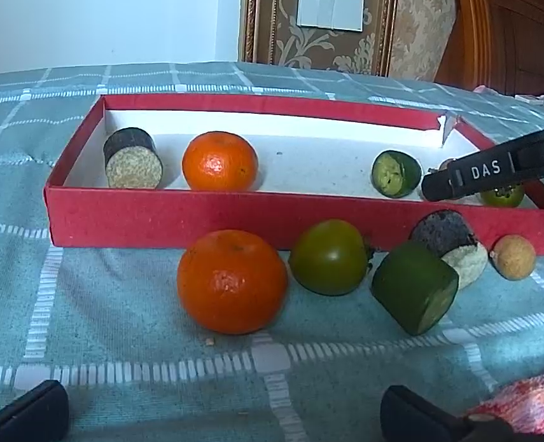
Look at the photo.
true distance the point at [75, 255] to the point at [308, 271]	0.113 m
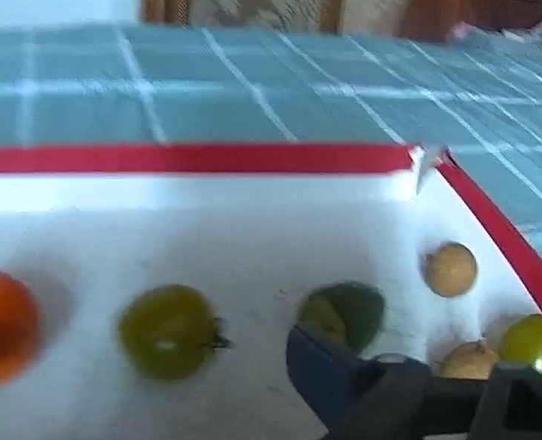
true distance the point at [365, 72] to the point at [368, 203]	0.255 m
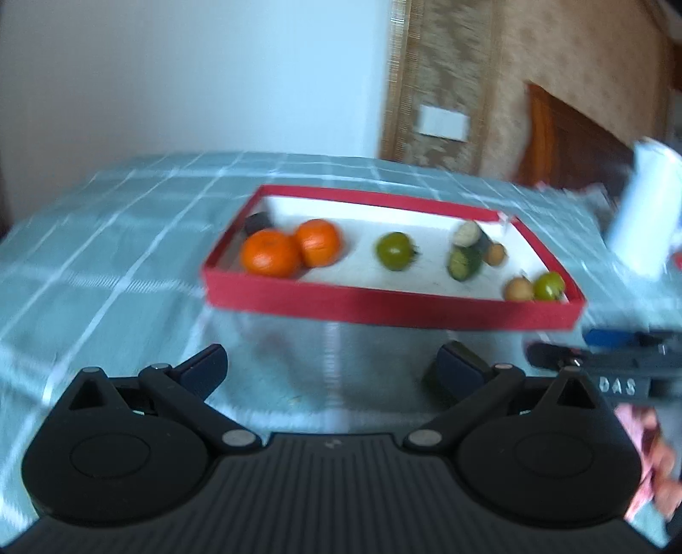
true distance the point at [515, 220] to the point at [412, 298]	0.247 m
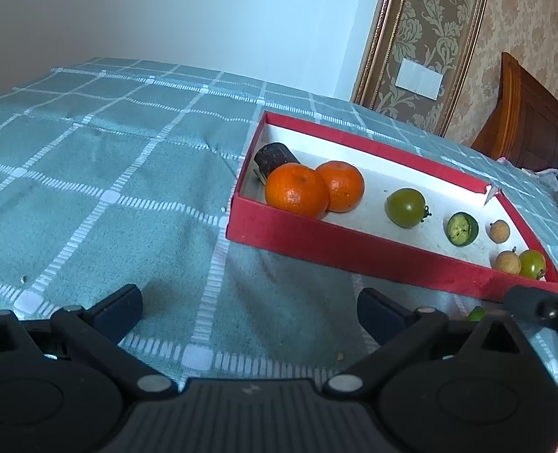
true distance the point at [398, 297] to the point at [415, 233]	0.092 m
